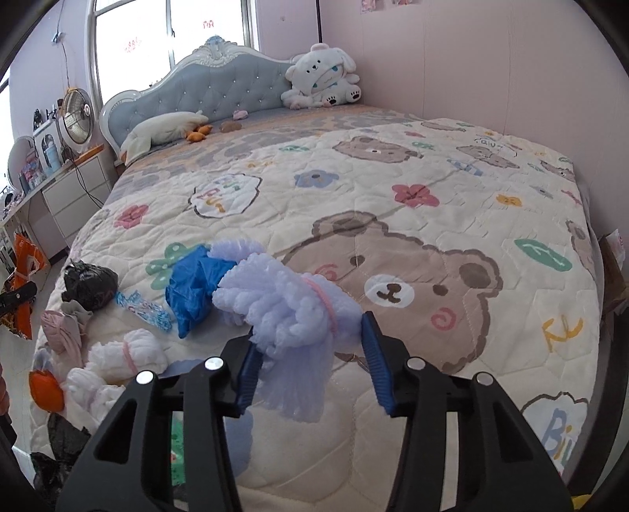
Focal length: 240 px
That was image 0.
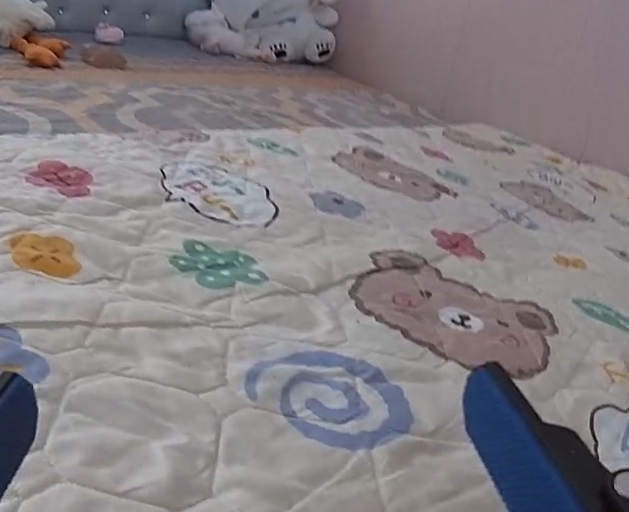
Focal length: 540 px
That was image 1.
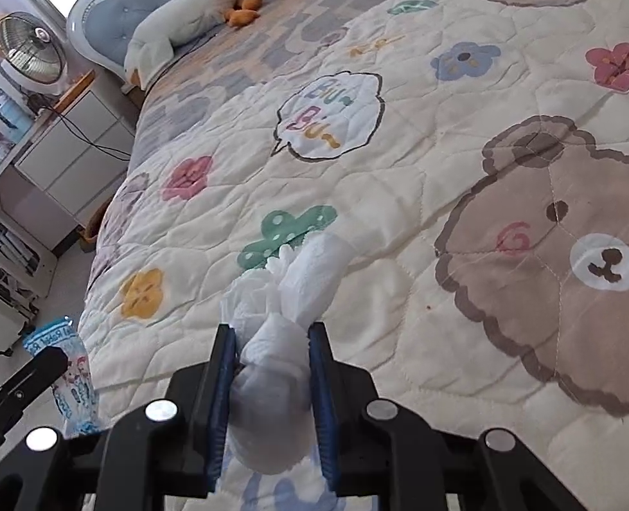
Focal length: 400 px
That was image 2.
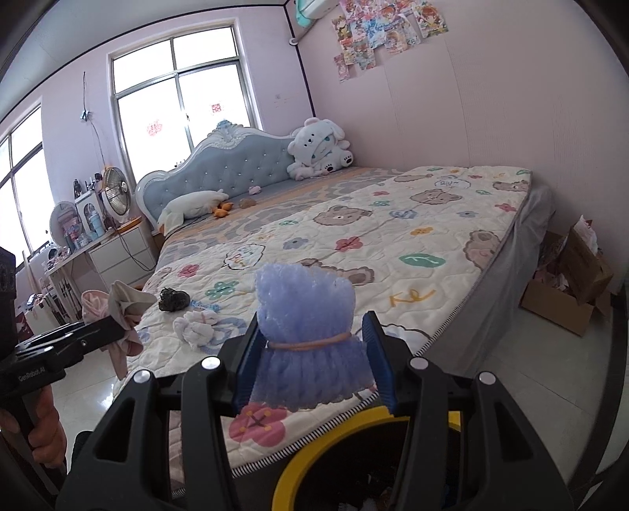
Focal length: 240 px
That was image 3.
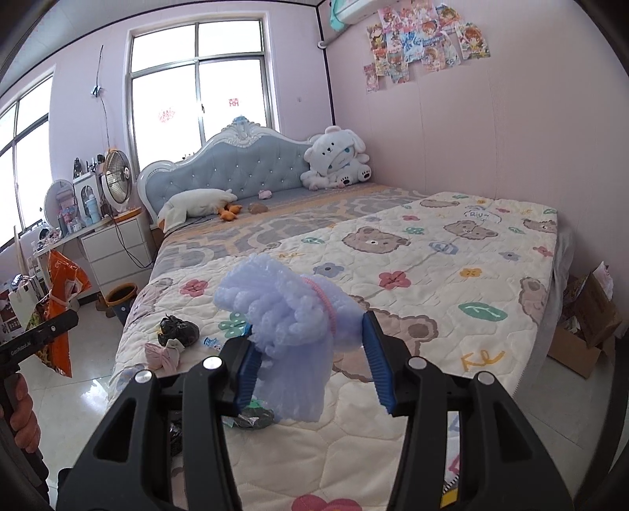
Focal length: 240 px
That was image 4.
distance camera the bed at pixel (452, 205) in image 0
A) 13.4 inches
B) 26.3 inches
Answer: A) 13.4 inches
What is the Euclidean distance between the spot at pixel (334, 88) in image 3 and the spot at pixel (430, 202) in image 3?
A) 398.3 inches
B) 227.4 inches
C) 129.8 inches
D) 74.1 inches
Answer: D) 74.1 inches
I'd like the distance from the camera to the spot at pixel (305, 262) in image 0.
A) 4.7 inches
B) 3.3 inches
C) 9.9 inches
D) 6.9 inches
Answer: C) 9.9 inches
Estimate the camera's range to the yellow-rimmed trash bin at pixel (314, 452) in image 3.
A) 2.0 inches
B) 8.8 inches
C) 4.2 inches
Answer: B) 8.8 inches
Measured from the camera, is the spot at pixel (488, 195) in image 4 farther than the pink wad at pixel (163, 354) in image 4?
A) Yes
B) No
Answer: A) Yes
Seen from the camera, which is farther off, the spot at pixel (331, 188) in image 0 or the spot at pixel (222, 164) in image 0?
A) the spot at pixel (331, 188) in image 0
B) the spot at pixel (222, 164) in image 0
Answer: B) the spot at pixel (222, 164) in image 0
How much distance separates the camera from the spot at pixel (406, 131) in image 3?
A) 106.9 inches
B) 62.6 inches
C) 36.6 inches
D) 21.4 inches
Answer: B) 62.6 inches
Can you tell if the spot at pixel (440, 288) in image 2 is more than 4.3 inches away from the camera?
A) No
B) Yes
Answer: B) Yes
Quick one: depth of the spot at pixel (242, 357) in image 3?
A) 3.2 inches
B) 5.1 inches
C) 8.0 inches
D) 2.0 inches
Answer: A) 3.2 inches
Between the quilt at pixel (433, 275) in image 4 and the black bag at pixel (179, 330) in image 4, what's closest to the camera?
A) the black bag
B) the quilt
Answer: A) the black bag
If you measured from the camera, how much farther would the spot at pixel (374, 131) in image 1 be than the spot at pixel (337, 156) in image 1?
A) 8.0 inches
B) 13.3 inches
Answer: B) 13.3 inches
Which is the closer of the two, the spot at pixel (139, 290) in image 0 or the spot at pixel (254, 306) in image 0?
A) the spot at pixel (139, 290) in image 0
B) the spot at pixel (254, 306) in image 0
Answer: B) the spot at pixel (254, 306) in image 0
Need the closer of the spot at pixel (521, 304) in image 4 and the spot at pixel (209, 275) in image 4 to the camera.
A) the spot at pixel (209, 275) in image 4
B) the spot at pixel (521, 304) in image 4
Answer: B) the spot at pixel (521, 304) in image 4
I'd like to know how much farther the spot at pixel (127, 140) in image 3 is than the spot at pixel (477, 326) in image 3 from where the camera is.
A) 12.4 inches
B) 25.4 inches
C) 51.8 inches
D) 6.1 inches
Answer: C) 51.8 inches
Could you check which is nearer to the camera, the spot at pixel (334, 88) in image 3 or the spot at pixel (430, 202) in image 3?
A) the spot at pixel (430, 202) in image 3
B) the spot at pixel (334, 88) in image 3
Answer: A) the spot at pixel (430, 202) in image 3
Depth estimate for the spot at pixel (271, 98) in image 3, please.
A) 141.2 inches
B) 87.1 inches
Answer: B) 87.1 inches
